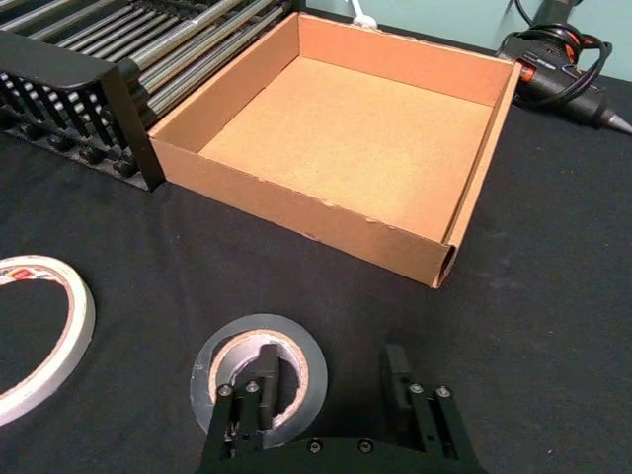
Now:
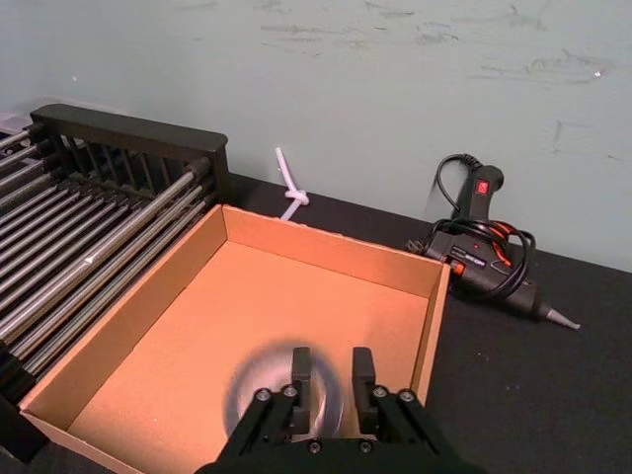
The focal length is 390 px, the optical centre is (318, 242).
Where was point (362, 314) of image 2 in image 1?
[429, 114]
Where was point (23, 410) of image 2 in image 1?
[152, 137]
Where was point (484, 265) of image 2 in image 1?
[555, 69]
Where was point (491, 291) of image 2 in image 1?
[557, 94]
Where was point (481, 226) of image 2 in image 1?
[558, 30]
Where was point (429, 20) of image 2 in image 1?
out of view
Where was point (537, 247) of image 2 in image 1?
[607, 76]
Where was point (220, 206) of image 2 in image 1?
[297, 14]
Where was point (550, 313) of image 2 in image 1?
[613, 118]
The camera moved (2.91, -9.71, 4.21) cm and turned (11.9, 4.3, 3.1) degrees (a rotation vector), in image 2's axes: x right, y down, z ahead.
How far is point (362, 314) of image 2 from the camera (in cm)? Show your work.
Same point in image 1: (429, 114)
Lens distortion: small
Without the rotation = (429, 114) rotated by (-11.9, -4.3, -3.1) degrees = (389, 196)
Parallax in y = 196 − 314 = -118 px
Pixels from centre = 196 − 242 = -46 px
Depth = (focal length × move down − pixels from centre × move ahead) / parallax = (390 × (-9.71) − (-46) × 4.21) / (-118) = (-3786.9 − (-193.66)) / (-118) = -3593.24 / (-118) = 30.5 cm
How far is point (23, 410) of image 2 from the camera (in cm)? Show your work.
Same point in image 1: (152, 137)
Lens distortion: small
Without the rotation = (152, 137) rotated by (-11.9, -4.3, -3.1) degrees = (119, 228)
Parallax in y = 228 − 410 = -182 px
Pixels from centre = 228 − 242 = -14 px
Depth = (focal length × move down − pixels from centre × move ahead) / parallax = (390 × (-9.71) − (-14) × 4.21) / (-182) = (-3786.9 − (-58.94)) / (-182) = -3727.96 / (-182) = 20.5 cm
